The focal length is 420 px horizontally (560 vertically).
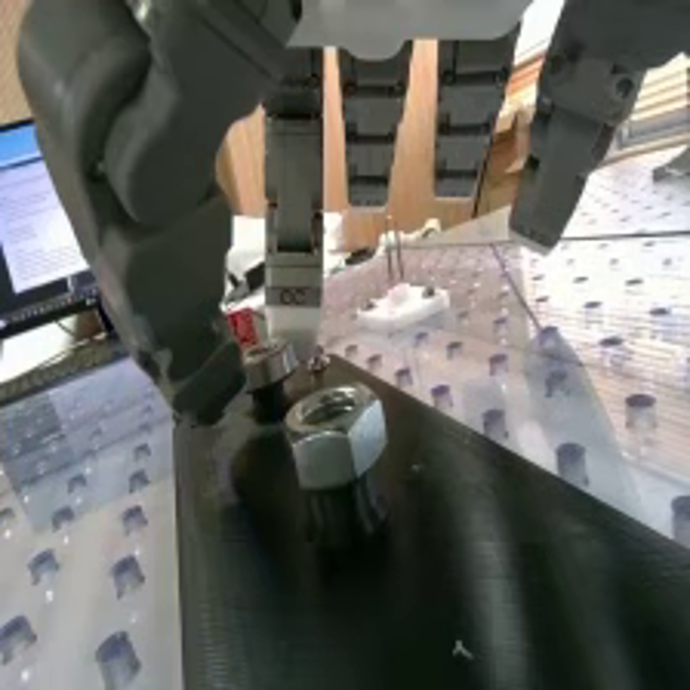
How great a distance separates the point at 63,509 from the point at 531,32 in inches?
146.45

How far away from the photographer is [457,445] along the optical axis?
9.4 cm

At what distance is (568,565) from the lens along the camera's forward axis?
0.198ft

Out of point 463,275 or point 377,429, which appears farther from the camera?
point 463,275

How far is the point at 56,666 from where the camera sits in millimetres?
85

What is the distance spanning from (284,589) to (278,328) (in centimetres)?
11.4

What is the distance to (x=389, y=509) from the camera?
8.3 cm

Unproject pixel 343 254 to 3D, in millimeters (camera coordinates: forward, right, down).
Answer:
(1183, -17, -189)

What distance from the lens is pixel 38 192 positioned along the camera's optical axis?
0.889m

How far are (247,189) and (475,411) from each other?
2510mm

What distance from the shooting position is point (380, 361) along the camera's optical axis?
176 mm

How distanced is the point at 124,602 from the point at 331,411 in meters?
0.059

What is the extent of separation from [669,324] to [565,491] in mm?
88

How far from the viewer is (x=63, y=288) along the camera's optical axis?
90.2 centimetres

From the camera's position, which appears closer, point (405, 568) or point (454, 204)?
point (405, 568)

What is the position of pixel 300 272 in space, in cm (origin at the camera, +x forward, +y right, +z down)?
(17.4, -2.0, -2.2)

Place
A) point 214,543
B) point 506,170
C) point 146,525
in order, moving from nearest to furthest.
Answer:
point 214,543 < point 146,525 < point 506,170

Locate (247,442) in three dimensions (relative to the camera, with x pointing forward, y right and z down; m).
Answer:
(0.127, -0.030, 0.022)

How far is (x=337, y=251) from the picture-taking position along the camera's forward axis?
1234mm

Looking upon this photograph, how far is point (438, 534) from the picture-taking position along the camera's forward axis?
7.3 centimetres

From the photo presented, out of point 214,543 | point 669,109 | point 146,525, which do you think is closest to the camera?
point 214,543

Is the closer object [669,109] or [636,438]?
[636,438]

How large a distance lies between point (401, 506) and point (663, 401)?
0.220ft
